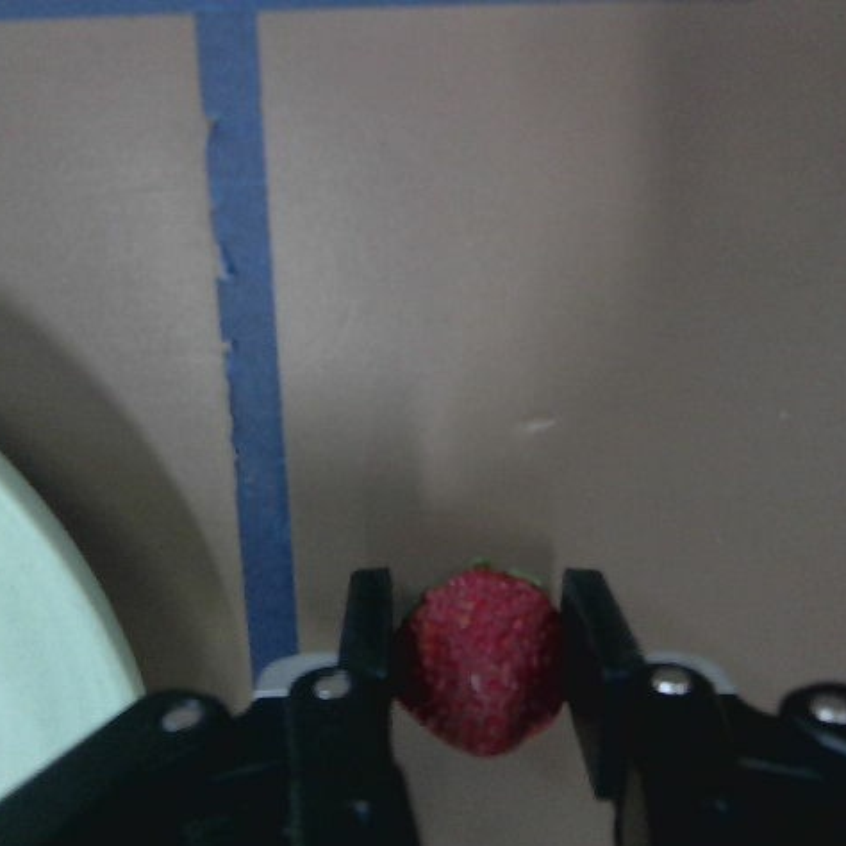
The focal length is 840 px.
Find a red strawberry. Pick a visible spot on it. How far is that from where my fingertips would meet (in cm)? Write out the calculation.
Where the fingertips would meet: at (479, 627), depth ≈ 15.9 cm
Red strawberry: at (479, 643), depth ≈ 13.8 cm
Ahead = object depth - fingertip depth = 13.8 - 15.9 = -2.1 cm
Right of the fingertips ≈ -0.2 cm
Down from the fingertips ≈ -0.2 cm
Total distance = √(ahead² + right² + down²) = √((-2.1)² + (-0.2)² + (-0.2)²) = 2.1 cm
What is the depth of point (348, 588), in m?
0.149
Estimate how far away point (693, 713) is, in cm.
10.6
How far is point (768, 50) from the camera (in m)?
0.129
